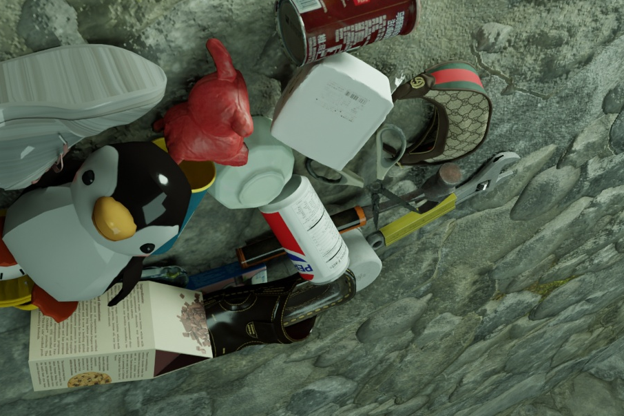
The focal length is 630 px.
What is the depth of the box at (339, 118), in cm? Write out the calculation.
Edge pixels: (361, 60), (304, 156)
Physical span across the line of sight ≈ 12.3 cm
Span in the image = √((361 − 304)² + (156 − 60)²) = 112 px
Depth = focal length × physical span / span in the image = 630 × 12.3 / 112 = 69.2 cm
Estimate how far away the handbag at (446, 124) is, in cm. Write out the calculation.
Edge pixels: (442, 63), (442, 162)
Physical span across the line of sight ≈ 12.7 cm
Span in the image = 162 − 63 = 99 px
Depth = focal length × physical span / span in the image = 630 × 12.7 / 99 = 80.8 cm
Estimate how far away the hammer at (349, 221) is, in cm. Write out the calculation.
Edge pixels: (238, 260), (461, 174)
Physical span across the line of sight ≈ 33.5 cm
Span in the image = √((461 − 238)² + (260 − 174)²) = 239 px
Depth = focal length × physical span / span in the image = 630 × 33.5 / 239 = 88.3 cm
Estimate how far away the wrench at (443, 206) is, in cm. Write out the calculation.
Edge pixels: (373, 248), (518, 154)
Physical span across the line of sight ≈ 27.2 cm
Span in the image = √((518 − 373)² + (248 − 154)²) = 173 px
Depth = focal length × physical span / span in the image = 630 × 27.2 / 173 = 99.1 cm
